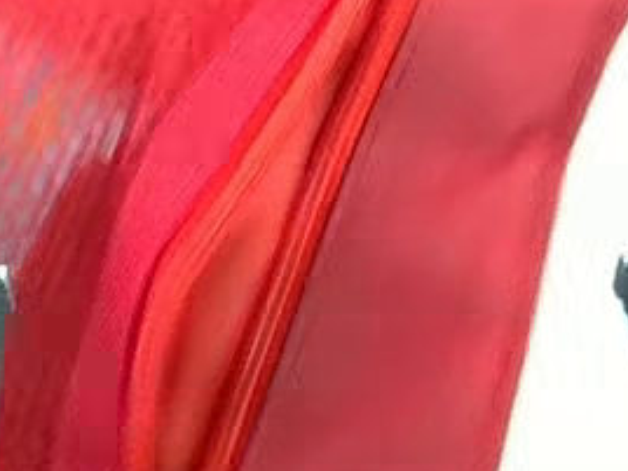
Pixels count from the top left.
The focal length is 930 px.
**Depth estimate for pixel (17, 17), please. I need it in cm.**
Close to 13.2 cm.

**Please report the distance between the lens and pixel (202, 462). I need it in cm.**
Its depth is about 11.6 cm.

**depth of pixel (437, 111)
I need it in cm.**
Its depth is about 14.7 cm.

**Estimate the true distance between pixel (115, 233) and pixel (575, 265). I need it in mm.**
~78 mm

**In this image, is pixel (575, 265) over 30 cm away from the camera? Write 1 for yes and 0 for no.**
0

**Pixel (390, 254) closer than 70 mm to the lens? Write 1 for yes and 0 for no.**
0

